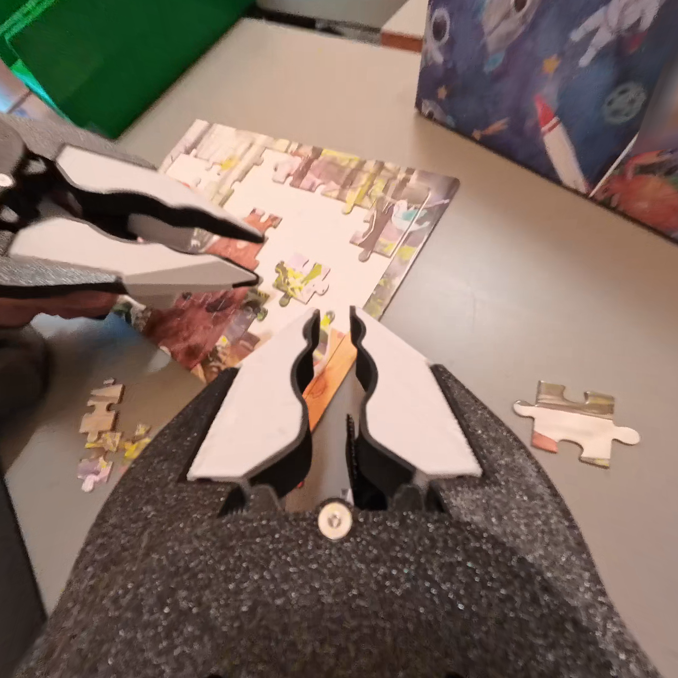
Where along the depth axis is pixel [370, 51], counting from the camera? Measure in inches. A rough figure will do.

~11 in.

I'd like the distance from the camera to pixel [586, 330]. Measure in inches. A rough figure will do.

~6 in.

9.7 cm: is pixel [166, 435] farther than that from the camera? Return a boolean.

False

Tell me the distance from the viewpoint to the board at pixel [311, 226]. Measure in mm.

~225 mm.

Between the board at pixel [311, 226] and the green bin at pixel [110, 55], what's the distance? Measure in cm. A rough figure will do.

~32 cm.

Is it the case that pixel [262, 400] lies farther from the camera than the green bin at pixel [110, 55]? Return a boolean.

False

